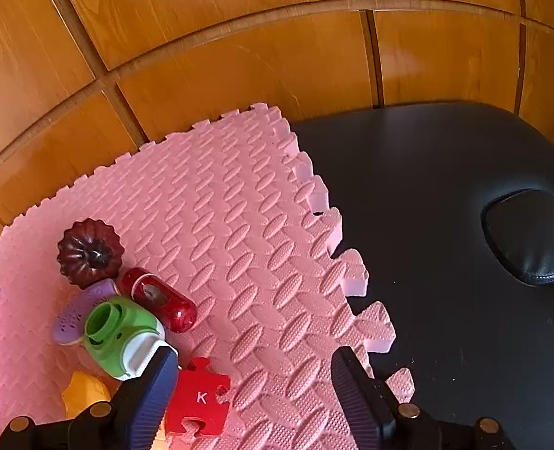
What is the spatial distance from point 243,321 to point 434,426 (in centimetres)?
14.4

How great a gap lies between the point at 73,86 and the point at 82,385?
1.333ft

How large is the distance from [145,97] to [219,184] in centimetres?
21.6

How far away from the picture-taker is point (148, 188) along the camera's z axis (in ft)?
1.08

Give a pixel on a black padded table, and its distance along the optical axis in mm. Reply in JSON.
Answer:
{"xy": [477, 320], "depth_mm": 172}

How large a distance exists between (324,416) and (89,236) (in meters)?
0.22

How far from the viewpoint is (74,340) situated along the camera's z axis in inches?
7.08

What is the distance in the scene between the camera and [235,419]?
14.1 centimetres

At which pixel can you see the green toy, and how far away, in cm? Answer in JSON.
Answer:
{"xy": [122, 334], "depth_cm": 14.9}

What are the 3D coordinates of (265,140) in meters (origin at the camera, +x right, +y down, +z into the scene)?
(-0.013, -0.101, 0.341)

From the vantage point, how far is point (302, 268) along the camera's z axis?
207 mm

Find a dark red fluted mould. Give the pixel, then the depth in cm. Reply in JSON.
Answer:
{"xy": [90, 251], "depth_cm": 19.5}

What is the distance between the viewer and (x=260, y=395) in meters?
0.15

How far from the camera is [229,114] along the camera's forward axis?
42.1cm

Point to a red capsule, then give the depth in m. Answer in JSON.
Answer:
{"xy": [158, 298], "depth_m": 0.185}

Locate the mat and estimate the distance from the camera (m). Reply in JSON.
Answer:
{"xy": [241, 234], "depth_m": 0.243}

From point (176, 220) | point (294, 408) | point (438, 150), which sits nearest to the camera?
point (294, 408)

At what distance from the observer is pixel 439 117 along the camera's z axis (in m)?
0.37

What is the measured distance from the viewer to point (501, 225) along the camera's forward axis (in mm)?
227

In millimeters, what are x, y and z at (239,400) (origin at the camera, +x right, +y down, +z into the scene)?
(-21, 100, 149)

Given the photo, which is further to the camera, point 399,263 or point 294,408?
point 399,263

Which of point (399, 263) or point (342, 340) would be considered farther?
point (399, 263)
